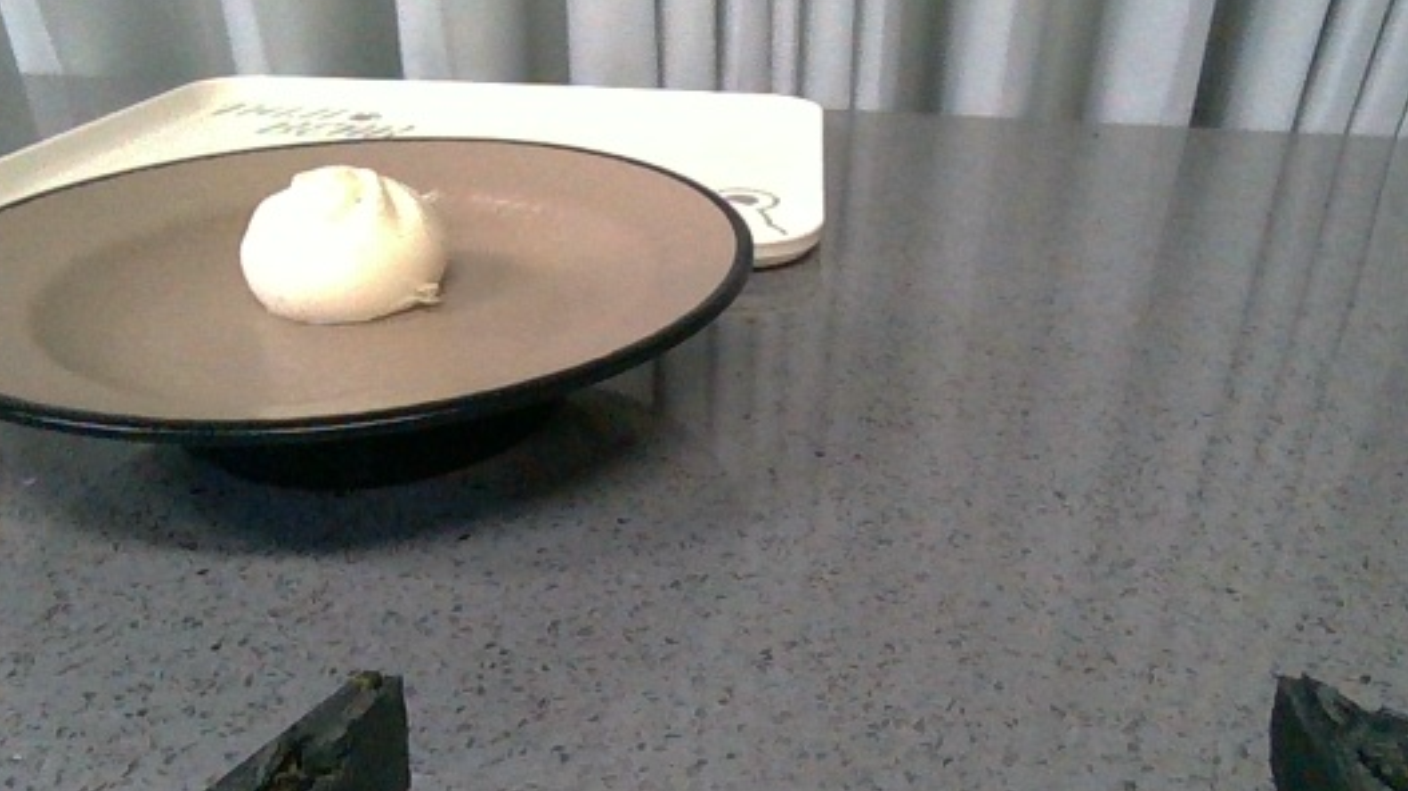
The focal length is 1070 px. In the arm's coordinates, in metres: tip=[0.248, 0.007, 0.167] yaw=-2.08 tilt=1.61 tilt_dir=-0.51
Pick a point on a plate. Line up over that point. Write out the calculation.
Plate: at (92, 305)
Going straight down, the gripper lands: below the picture
Error right in the picture: about -0.184 m
Error up in the picture: about 0.198 m
Picture right, in the arm's axes = (cos(yaw), sin(yaw)) = (cos(-2.08), sin(-2.08)) = (-0.487, -0.873)
Picture up, in the arm's axes = (-sin(yaw), cos(yaw)) = (0.873, -0.487)
Move = error right * picture right + error up * picture up = -0.184 * (-0.487, -0.873) + 0.198 * (0.873, -0.487) = (0.262, 0.064) m
New position = tip + move = (0.248, 0.007) + (0.262, 0.064) = (0.510, 0.071) m
Distance to move = sqrt(0.262^2 + 0.064^2) = 0.270 m
Lined up before the move (within 0.02 m)? 0.270 >= 0.02, so no
